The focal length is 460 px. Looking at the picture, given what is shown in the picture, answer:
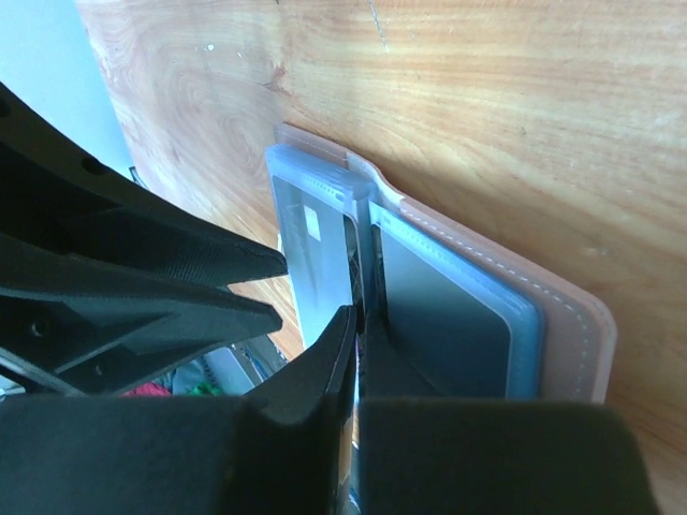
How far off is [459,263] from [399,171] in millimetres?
43

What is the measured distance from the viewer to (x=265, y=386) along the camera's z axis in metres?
0.085

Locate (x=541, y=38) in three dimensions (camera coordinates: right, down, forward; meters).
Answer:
(0.036, -0.040, 0.080)

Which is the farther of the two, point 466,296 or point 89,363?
point 89,363

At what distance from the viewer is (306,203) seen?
0.154 m

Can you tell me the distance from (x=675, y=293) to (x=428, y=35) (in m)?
0.074

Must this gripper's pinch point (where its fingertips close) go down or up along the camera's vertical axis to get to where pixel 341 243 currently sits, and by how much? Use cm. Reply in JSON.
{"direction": "up", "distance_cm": 2.3}

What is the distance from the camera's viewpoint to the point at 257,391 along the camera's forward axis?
0.083 m

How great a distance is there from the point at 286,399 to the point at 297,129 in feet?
0.415

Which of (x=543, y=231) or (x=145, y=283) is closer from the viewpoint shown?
(x=543, y=231)

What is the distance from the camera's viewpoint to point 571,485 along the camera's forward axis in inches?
1.12

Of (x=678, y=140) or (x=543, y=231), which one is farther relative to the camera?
(x=543, y=231)

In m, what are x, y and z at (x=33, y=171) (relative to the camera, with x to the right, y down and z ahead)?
(-0.104, -0.029, 0.163)

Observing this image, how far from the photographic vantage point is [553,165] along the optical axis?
0.087m

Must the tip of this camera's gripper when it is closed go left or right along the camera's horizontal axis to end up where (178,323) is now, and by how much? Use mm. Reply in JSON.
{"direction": "left", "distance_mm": 65}

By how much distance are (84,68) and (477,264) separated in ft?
2.491

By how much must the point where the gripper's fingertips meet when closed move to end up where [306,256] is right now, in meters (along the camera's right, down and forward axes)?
(-0.019, -0.019, 0.025)

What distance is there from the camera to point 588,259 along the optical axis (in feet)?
0.290

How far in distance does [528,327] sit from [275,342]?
0.933 ft

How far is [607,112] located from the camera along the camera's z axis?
75mm

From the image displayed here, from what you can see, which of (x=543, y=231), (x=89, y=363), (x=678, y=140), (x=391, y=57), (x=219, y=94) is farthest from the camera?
(x=219, y=94)

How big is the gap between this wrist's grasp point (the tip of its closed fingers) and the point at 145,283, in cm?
7.4

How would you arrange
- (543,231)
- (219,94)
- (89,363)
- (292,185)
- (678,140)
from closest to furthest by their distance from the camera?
(678,140), (543,231), (292,185), (89,363), (219,94)

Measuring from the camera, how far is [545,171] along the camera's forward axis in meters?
0.090

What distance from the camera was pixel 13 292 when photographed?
0.141 meters

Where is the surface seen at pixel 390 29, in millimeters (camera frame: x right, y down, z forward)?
(12, -57, 114)
